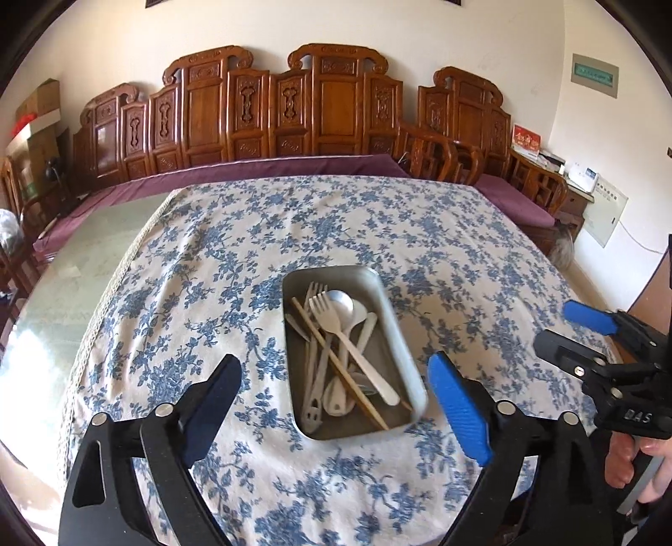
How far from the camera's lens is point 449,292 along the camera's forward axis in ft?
1.276

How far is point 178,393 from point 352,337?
0.224 m

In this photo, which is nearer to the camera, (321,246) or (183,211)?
(321,246)

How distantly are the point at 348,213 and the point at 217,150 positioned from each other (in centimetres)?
102.3

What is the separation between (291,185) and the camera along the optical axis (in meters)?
0.641

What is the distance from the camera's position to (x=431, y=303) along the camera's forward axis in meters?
0.370

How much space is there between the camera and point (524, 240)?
1.809ft

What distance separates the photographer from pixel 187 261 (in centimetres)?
39.7

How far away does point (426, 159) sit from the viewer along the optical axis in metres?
0.956

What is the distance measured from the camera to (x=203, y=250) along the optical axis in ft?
1.399

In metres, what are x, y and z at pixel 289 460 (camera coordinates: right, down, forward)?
(-0.045, 0.169, 0.206)

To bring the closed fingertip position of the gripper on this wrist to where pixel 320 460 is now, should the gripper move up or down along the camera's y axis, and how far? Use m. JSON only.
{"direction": "down", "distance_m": 0.135}

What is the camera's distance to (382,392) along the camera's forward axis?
0.245 metres

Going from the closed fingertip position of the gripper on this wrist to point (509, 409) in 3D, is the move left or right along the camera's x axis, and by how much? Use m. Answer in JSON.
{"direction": "right", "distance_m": 0.058}

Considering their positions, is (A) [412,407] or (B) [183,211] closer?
(A) [412,407]

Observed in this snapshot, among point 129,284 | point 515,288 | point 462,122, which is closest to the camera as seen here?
point 129,284

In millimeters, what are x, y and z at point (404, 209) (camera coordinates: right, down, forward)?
(164, -182, 581)

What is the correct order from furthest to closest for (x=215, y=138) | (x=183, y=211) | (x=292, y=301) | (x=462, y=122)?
(x=462, y=122) → (x=215, y=138) → (x=183, y=211) → (x=292, y=301)

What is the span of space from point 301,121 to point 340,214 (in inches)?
35.81

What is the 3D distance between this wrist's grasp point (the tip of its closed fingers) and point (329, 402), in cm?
13.2

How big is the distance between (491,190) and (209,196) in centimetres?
118.9

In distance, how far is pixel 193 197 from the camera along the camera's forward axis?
58.6 cm

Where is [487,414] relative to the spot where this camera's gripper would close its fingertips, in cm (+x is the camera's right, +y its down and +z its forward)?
(4.9, 0.7, -6.5)

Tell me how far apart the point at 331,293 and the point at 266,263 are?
0.518 ft

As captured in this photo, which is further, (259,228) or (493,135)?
(493,135)

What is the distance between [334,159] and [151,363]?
1.153 metres

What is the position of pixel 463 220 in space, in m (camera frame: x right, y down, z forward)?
(0.318, -0.163, 0.575)
